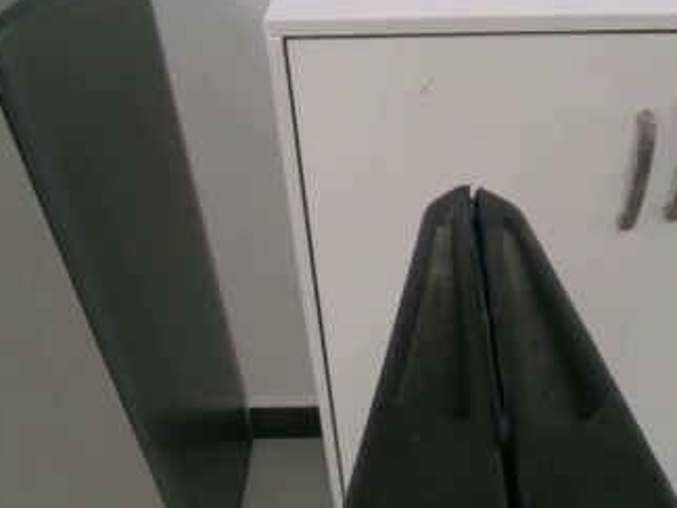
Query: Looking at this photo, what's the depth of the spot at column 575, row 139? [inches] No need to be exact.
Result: 17 in
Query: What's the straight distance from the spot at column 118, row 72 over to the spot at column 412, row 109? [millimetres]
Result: 293 mm
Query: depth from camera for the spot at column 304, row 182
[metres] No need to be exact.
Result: 0.45 m
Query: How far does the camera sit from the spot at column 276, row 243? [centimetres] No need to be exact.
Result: 82 cm
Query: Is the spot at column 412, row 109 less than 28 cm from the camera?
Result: no
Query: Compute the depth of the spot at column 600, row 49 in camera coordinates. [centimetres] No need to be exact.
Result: 41 cm
